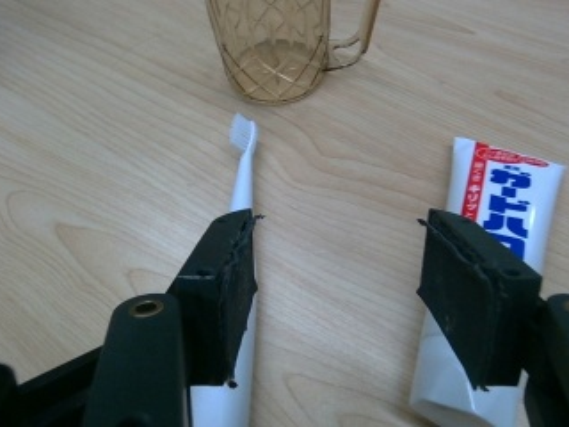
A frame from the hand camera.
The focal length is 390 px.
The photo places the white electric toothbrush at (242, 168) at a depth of 22 centimeters.
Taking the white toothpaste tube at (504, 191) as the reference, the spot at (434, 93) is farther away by 7 centimeters.
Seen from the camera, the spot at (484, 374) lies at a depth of 7 centimeters.
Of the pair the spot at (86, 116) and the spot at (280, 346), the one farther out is the spot at (86, 116).
